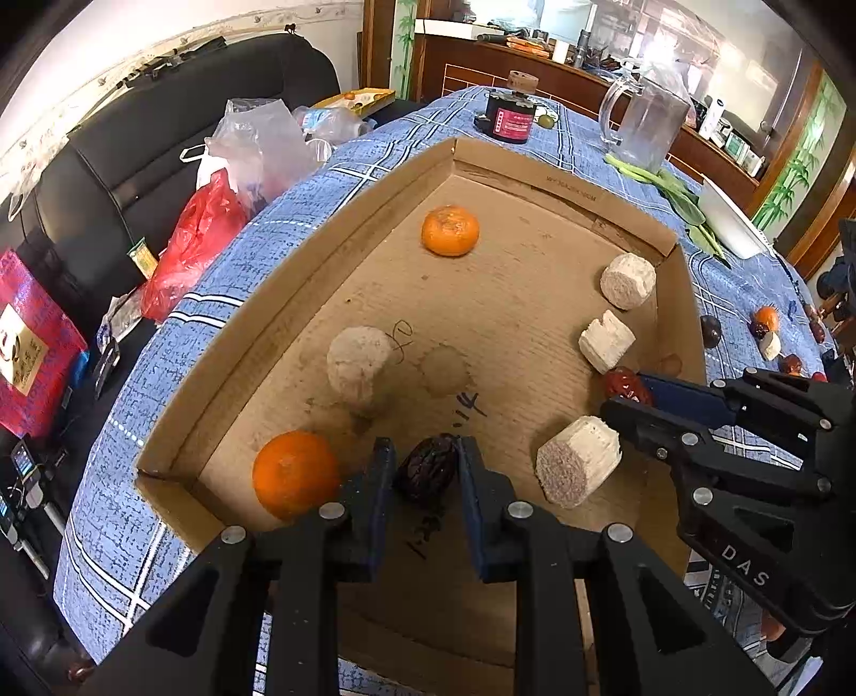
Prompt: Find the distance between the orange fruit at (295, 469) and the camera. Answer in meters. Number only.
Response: 0.097

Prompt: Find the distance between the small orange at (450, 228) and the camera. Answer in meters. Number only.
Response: 0.169

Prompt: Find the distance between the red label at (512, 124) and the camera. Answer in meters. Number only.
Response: 0.293

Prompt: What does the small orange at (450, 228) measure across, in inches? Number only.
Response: 1.3

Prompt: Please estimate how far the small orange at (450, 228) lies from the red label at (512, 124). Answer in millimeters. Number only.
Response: 245

